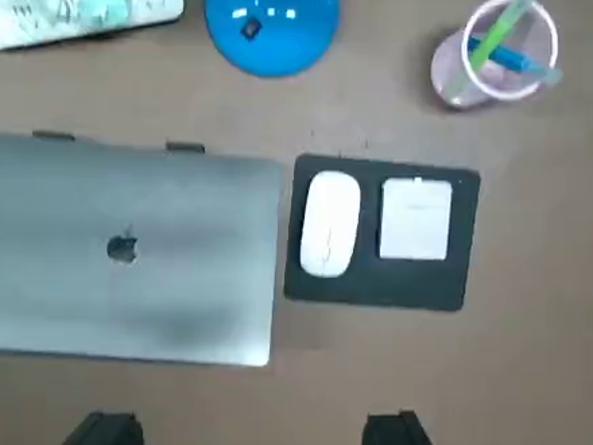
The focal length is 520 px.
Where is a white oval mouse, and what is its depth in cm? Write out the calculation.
Pixel: (332, 212)
Opposite edges: (323, 277), (338, 172)
Span in pixels = √((338 - 323)² + (277 - 172)²) = 106 px
Real span ≈ 11.5 cm
Distance = focal length × real span / span in pixels = 520 × 11.5 / 106 = 56.4 cm
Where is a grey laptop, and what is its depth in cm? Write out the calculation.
Pixel: (104, 250)
Opposite edges: (105, 355), (121, 148)
Span in pixels = √((121 - 105)² + (355 - 148)²) = 208 px
Real span ≈ 20.8 cm
Distance = focal length × real span / span in pixels = 520 × 20.8 / 208 = 52.0 cm
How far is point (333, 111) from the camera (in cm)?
56.3
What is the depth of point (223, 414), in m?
0.607
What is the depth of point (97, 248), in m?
0.514
